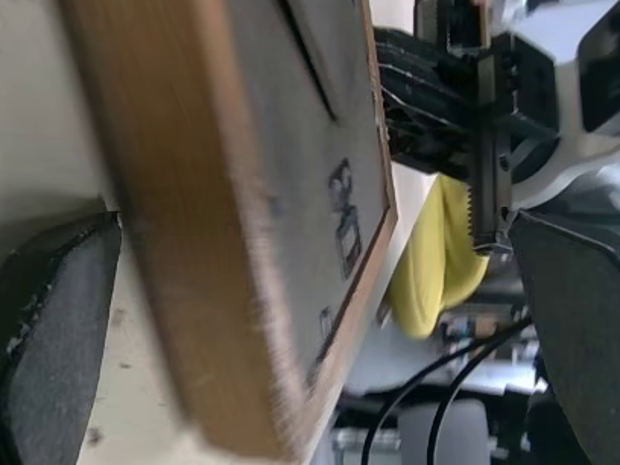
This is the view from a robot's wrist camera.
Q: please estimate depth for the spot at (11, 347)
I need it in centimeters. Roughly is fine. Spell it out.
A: Six centimetres.
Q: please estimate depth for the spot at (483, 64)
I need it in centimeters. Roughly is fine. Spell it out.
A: Twenty-three centimetres.
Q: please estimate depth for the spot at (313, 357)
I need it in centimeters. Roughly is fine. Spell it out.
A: Thirteen centimetres.
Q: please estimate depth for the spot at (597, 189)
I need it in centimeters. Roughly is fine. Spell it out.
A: Twenty-four centimetres.
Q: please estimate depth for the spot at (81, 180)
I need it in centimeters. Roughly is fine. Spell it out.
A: Nine centimetres.
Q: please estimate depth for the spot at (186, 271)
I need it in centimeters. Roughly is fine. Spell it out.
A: Ten centimetres.
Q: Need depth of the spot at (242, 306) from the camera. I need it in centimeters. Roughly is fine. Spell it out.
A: Ten centimetres.
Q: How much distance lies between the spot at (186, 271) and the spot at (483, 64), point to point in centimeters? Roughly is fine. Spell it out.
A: Seventeen centimetres.
